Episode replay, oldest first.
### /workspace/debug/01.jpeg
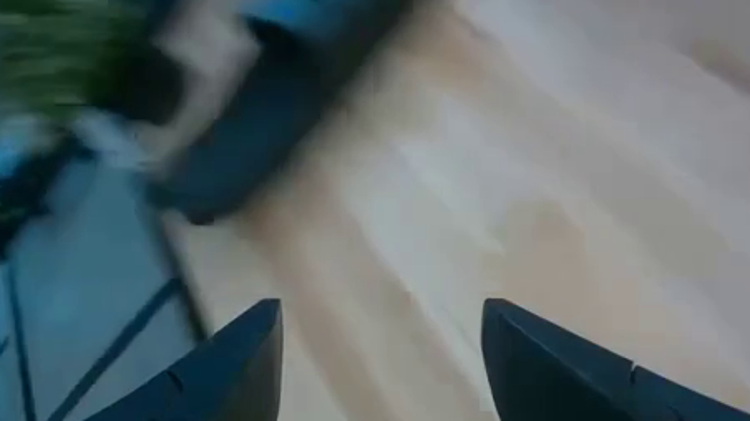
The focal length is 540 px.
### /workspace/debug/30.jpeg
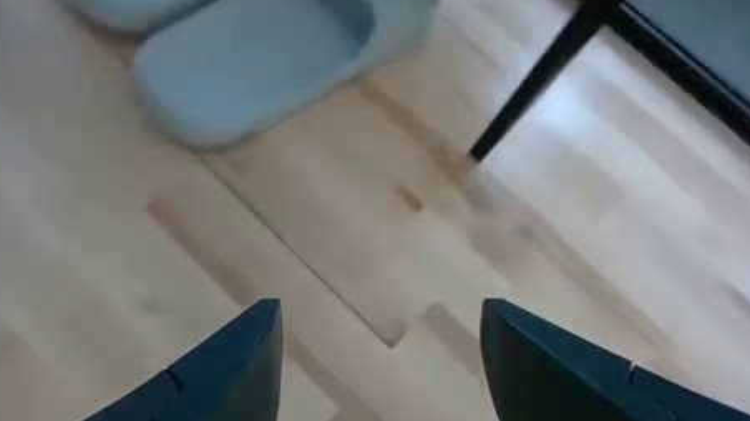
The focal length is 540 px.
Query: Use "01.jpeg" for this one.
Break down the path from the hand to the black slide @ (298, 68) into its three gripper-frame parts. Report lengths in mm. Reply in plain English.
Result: Estimate: 44 millimeters to the left, 32 millimeters up and 291 millimeters forward.
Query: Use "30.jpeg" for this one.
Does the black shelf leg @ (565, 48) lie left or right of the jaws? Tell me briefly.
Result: Right.
